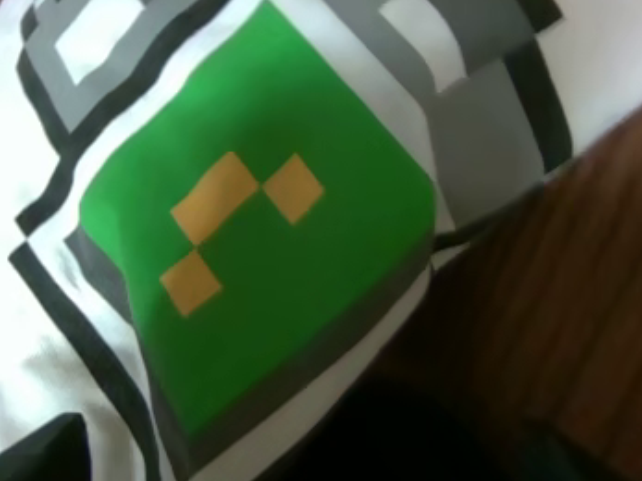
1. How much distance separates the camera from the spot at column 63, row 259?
The spot at column 63, row 259 appears at a camera distance of 12.0 cm.
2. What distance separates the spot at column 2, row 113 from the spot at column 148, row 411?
The estimated distance from the spot at column 148, row 411 to the spot at column 2, row 113 is 7.9 cm.
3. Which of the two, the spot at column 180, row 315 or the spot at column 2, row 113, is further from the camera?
For the spot at column 180, row 315 versus the spot at column 2, row 113, the deeper object is the spot at column 2, row 113.
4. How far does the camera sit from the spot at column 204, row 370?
The spot at column 204, row 370 sits 10.4 cm from the camera.
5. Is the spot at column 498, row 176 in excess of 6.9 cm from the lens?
Yes.
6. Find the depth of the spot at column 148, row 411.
The distance from the camera to the spot at column 148, row 411 is 10.9 cm.
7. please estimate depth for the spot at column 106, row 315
The spot at column 106, row 315 lies at roughly 11.5 cm from the camera.
